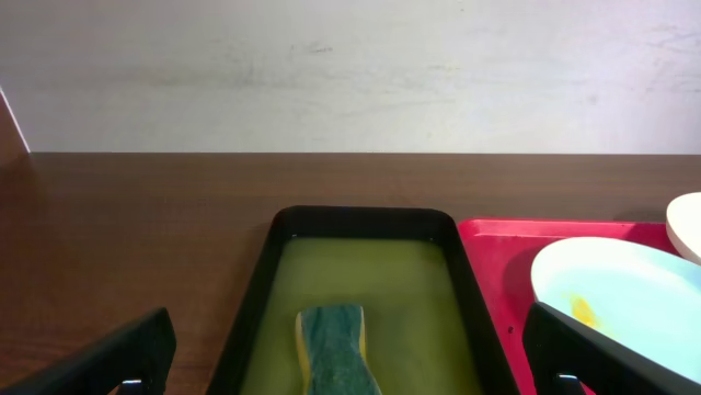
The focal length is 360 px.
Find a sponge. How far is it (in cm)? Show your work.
Location: (330, 325)
Edge pixels: (299, 358), (365, 347)
Apparent size = sqrt((365 - 299)^2 + (358 - 347)^2) = 67 px
True size ≈ 4.9 cm
Depth = focal length * true size / apparent size = 360 * 4.9 / 67 = 26.3 cm
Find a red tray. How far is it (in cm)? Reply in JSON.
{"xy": [502, 241], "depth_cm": 40.4}
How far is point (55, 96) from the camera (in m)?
0.595
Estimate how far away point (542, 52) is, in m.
0.559
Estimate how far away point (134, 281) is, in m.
0.356
